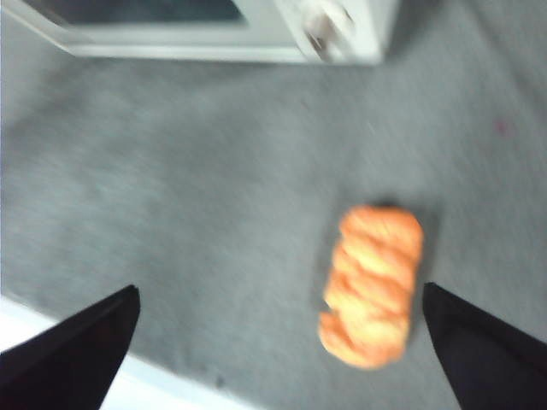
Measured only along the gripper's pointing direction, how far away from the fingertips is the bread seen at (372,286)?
12 cm
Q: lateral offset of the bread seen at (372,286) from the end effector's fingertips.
right by 6 cm
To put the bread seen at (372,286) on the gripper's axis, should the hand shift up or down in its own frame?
down
